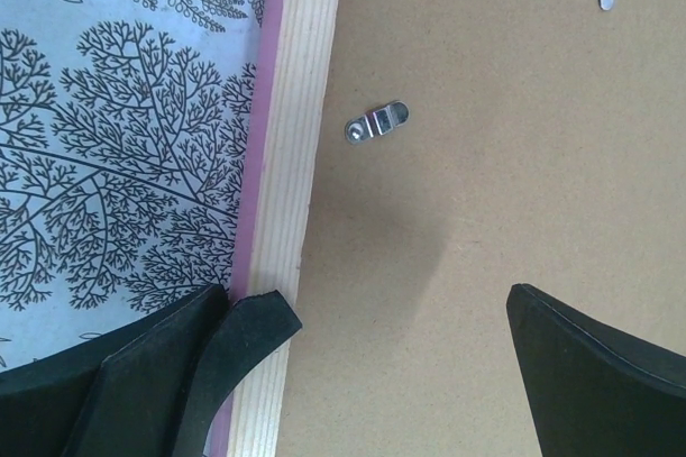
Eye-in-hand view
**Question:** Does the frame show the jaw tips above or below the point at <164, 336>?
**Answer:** above

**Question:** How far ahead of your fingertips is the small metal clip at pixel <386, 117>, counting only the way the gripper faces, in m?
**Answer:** 0.055

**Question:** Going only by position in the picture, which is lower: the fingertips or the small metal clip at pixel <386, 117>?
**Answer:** the fingertips

